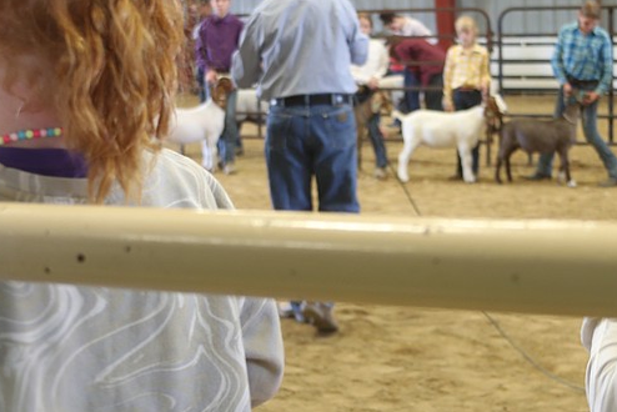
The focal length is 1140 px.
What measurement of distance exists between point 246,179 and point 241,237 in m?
10.0

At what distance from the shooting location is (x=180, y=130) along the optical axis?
1096cm

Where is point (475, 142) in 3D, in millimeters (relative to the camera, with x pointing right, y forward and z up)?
(1492, 10146, 564)

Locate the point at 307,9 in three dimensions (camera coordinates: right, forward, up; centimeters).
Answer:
(0, 501, 86)

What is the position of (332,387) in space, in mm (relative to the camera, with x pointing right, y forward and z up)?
(93, 4308, -684)

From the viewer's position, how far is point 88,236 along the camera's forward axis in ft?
2.49

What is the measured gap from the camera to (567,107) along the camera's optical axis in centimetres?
995

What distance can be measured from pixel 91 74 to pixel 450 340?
13.1 feet

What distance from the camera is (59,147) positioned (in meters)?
1.13

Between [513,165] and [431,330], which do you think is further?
[513,165]

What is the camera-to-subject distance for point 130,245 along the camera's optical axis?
748mm

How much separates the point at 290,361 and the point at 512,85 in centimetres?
1613

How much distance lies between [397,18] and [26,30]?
1266cm

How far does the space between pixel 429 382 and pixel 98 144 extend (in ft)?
11.2

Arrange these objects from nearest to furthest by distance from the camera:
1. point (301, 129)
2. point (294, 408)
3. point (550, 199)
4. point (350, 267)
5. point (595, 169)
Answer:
point (350, 267) < point (294, 408) < point (301, 129) < point (550, 199) < point (595, 169)

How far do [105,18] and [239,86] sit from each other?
4.25 m

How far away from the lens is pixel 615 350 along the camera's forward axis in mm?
1198

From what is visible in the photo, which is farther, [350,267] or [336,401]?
[336,401]

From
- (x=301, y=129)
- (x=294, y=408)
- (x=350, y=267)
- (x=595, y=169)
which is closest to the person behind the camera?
(x=350, y=267)

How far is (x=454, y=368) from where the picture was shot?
178 inches

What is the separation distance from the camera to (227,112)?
11667 mm

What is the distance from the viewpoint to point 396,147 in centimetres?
1331

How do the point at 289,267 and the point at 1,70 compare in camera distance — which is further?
the point at 1,70
